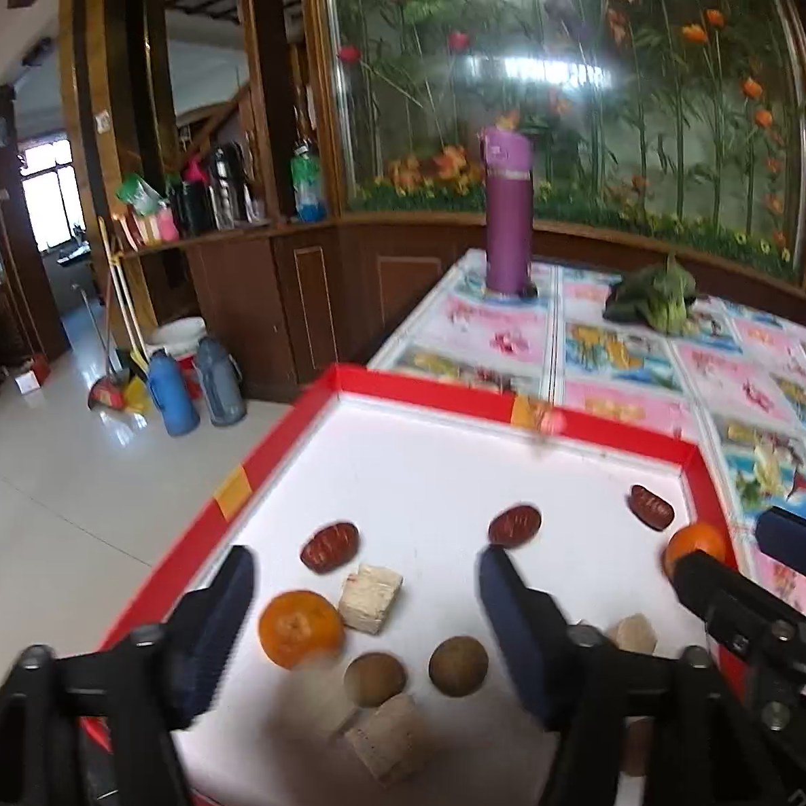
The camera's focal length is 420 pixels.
So if the red-rimmed white tray at pixel [424, 397] were to go to where the purple flask at pixel [509, 211] is, what's that move in the camera's left/right, up/down and forward/back? Report lengths in centimeters.
14.2 centimetres right, 26.4 centimetres up, 16.4 centimetres forward
Given that the beige block at pixel [370, 598] won't move, must the purple flask go left or right to reach it?
left
I need to know whether the beige block at pixel [370, 598] is narrow enough for fingers that open to 4.9 centimetres. Is it?
yes
Against the purple flask, is the beige block at pixel [370, 598] nearer to or farther from the camera? Reply closer or farther.
closer
Determine whether the red-rimmed white tray at pixel [424, 397] is down or up from the beige block at pixel [370, 598] in the image.
up
